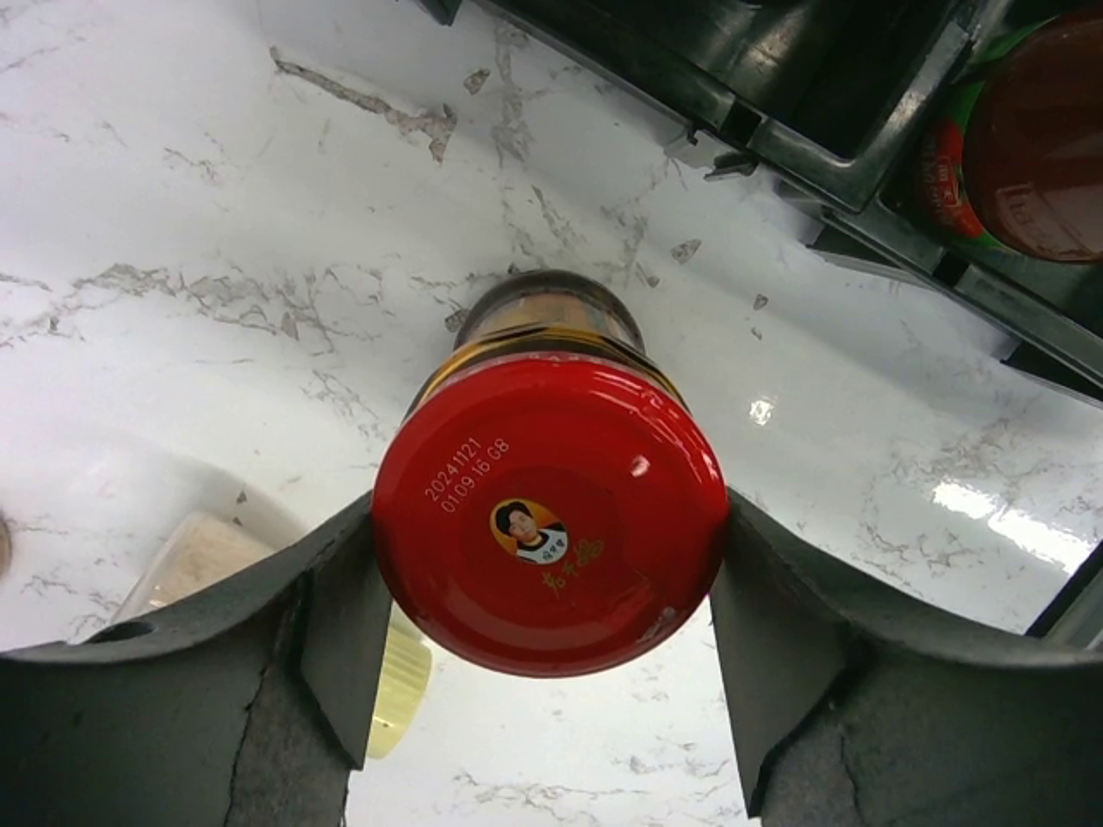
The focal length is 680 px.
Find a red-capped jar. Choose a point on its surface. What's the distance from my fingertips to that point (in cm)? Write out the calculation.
Where the fingertips would meet: pixel (554, 500), depth ≈ 14.9 cm
Red-capped jar: pixel (548, 507), depth ≈ 12.1 cm
Ahead = object depth − fingertip depth = 12.1 − 14.9 = -2.8 cm
Right of the fingertips ≈ -0.1 cm
Down from the fingertips ≈ -0.2 cm
Total distance = √(ahead² + right² + down²) = √((-2.8)² + (-0.1)² + (-0.2)²) = 2.8 cm
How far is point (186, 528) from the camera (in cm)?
23.9
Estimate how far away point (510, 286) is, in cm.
23.7
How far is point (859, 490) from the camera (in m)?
0.272
